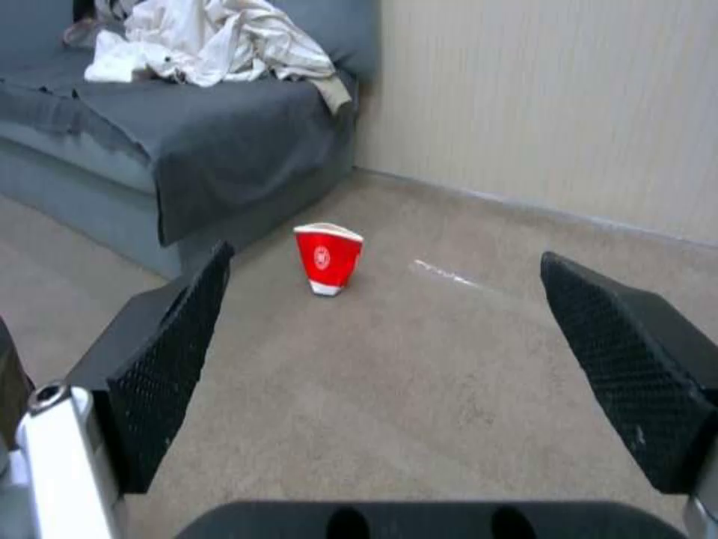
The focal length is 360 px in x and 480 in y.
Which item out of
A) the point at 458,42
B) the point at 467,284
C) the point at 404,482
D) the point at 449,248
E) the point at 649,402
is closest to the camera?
the point at 649,402

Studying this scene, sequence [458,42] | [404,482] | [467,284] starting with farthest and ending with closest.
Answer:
[458,42]
[467,284]
[404,482]

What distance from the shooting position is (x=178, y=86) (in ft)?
2.921

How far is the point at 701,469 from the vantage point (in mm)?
78

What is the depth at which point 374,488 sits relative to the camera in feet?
1.572

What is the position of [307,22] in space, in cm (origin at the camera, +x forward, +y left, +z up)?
(106.3, 15.4, 54.5)

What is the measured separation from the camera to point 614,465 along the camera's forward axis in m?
0.497

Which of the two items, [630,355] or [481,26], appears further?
[481,26]

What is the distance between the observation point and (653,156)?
0.926 meters

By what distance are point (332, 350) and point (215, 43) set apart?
0.723m

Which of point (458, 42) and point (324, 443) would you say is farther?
point (458, 42)

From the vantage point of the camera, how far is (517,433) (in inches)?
21.18

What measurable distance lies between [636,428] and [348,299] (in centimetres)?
69.5

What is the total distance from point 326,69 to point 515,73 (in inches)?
20.83

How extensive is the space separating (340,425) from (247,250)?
1.657 ft

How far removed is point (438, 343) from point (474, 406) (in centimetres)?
12.5

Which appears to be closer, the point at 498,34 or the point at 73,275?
the point at 73,275

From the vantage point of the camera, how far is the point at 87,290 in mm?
810

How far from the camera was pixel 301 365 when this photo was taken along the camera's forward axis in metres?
0.641

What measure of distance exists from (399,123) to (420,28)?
0.225 meters

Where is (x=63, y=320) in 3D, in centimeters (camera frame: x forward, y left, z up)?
(74.0, 60.4, -7.6)

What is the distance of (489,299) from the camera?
2.550 feet

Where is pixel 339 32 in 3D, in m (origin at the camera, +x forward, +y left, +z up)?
(1.068, 0.058, 0.525)
